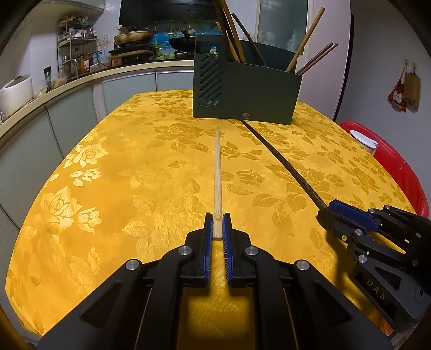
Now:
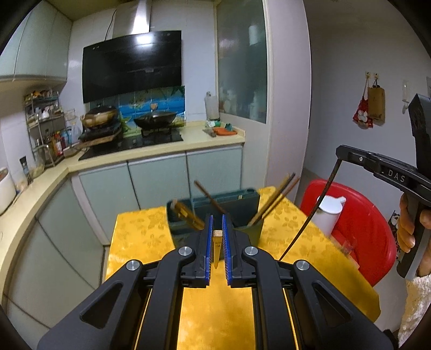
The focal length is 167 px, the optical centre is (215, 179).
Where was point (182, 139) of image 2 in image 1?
hidden
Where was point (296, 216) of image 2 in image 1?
[332, 124]
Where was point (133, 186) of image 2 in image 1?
hidden
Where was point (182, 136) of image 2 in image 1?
hidden
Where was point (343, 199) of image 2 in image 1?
[377, 143]
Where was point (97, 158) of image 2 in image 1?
[125, 67]
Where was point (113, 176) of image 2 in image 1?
[137, 84]
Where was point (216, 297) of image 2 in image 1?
[235, 144]
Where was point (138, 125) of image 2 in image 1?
[173, 47]
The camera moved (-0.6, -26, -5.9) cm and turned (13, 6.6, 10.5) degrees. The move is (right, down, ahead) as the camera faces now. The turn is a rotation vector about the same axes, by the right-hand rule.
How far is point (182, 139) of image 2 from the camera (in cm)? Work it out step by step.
In image 1: hidden, so can't triangulate
Depth by eye ~ 104.0 cm
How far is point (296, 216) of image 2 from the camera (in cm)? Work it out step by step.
In image 1: (332, 124)
Lens distortion: too large to triangulate
Depth by eye ~ 52.4 cm
